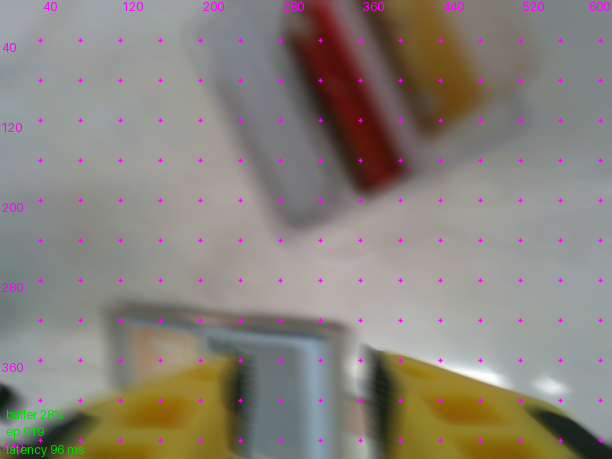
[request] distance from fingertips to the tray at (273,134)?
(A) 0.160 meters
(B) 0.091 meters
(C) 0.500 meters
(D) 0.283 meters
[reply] B
